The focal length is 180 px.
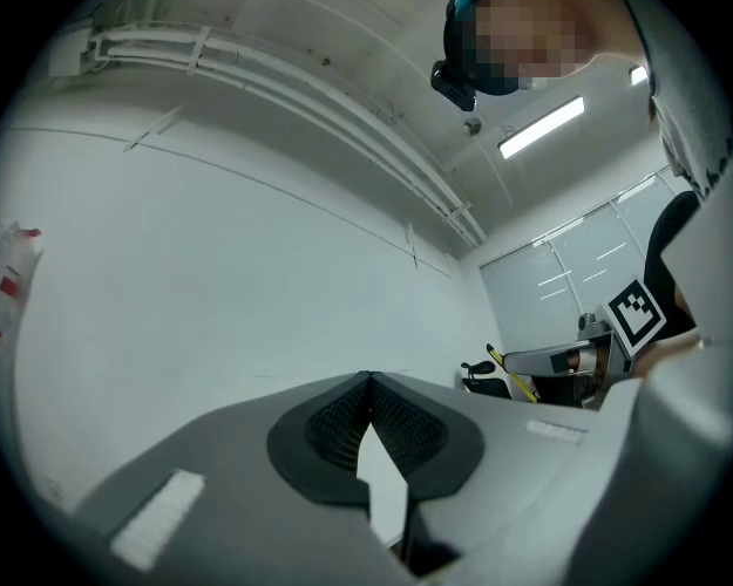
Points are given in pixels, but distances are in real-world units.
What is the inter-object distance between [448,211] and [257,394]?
232.0 centimetres

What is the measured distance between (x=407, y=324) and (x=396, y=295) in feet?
0.751

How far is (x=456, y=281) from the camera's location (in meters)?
2.293

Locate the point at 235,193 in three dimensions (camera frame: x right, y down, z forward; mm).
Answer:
(-721, -541, 764)

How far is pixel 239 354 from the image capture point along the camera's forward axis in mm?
597

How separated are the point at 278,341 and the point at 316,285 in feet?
1.155

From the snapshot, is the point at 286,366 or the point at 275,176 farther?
the point at 275,176

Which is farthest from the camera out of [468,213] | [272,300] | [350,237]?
[468,213]

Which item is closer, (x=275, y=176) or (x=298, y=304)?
(x=298, y=304)

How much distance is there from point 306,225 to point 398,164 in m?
1.016

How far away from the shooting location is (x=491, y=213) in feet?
7.562

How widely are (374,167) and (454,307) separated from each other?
203.6cm

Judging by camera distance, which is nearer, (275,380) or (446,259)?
(275,380)

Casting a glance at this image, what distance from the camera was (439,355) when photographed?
1435mm

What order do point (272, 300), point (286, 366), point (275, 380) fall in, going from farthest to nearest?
1. point (272, 300)
2. point (286, 366)
3. point (275, 380)

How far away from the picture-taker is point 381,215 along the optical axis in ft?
5.427

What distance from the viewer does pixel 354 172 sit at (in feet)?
5.429

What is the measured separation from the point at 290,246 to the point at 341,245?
14.05 inches

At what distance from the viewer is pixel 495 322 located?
2.052 metres

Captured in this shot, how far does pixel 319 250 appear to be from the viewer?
102.1 centimetres

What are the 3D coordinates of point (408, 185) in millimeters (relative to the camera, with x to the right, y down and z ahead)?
(410, -1048, 1541)

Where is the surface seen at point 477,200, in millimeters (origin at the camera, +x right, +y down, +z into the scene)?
(1898, -1572, 2516)

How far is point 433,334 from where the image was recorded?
148.0 cm
